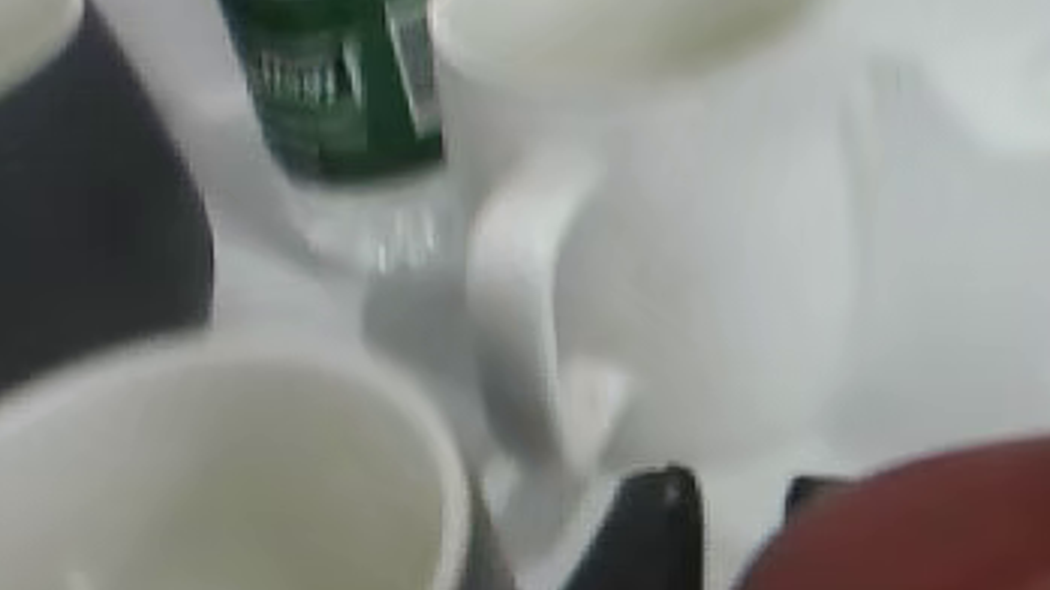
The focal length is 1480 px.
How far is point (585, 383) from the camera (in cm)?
27.5
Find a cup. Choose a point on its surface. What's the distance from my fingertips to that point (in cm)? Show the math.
Where the fingertips would meet: at (732, 575), depth ≈ 12.0 cm
Cup: at (720, 136), depth ≈ 26.0 cm
Forward = object depth - fingertip depth = 26.0 - 12.0 = 14.0 cm
Right of the fingertips ≈ 0.1 cm
Down from the fingertips ≈ -4.0 cm
Straight-line distance = √(forward² + right² + down²) = √(14.0² + 0.1² + (-4.0)²) = 14.6 cm
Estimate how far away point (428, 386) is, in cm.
32.2
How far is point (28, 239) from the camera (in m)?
0.290
